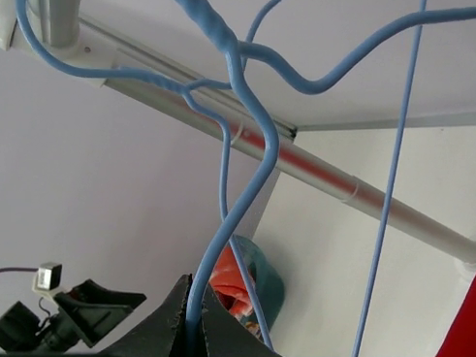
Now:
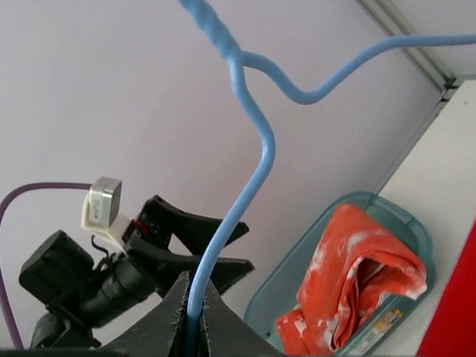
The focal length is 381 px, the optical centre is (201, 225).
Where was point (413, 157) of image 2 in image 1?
[273, 197]
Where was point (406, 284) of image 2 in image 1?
[242, 305]
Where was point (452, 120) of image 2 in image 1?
hidden
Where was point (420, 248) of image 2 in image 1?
[258, 275]
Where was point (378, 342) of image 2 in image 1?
hidden
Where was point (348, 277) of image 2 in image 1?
hidden
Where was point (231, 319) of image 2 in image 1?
on the gripper
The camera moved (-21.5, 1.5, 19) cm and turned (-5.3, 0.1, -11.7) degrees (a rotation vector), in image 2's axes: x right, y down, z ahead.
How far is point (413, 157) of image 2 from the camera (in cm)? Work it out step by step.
In image 1: (273, 197)
Lens distortion: small
Without the rotation = (273, 197) rotated by (5.3, -0.1, 11.7) degrees = (281, 177)
Shift in x = 281 - 413 = -132 px
Pixels from centre = 281 - 201 = 80 px
Depth = (focal length * move right - pixels from centre * move ahead) / shift = (381 * (-21.5) - 80 * 19) / (-132) = (-8191.5 - 1520) / (-132) = -9711.5 / (-132) = 73.6 cm
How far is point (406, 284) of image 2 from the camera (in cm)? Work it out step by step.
In image 1: (242, 305)
Lens distortion: small
Without the rotation = (242, 305) rotated by (5.3, -0.1, 11.7) degrees = (227, 275)
Shift in x = 227 - 406 = -179 px
Pixels from centre = 227 - 201 = 26 px
Depth = (focal length * move right - pixels from centre * move ahead) / shift = (381 * (-21.5) - 26 * 19) / (-179) = (-8191.5 - 494) / (-179) = -8685.5 / (-179) = 48.5 cm
